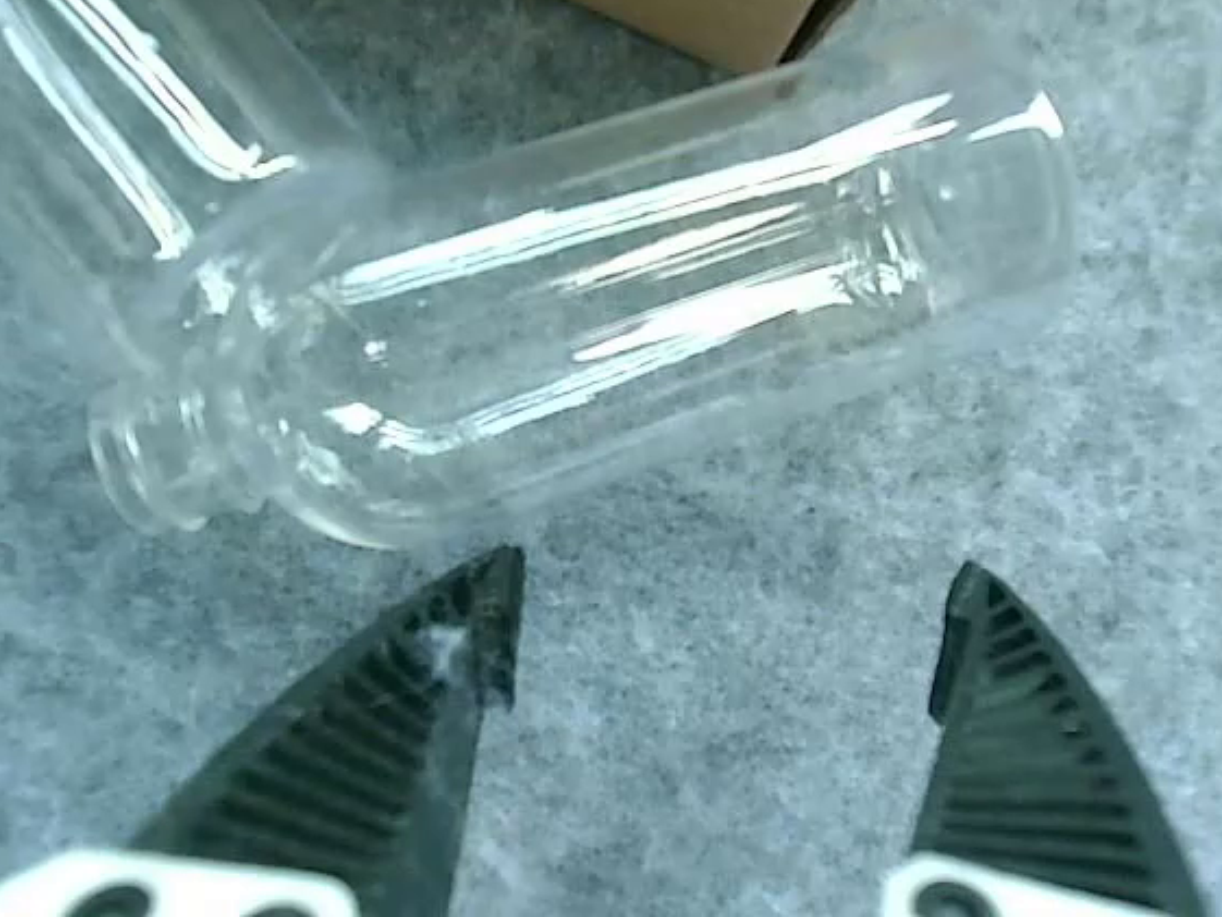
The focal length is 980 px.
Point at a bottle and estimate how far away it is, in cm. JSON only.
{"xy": [480, 338], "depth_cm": 13.4}
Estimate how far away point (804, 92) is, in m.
0.146
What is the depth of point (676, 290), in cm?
14.0
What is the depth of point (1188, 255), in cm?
14.9
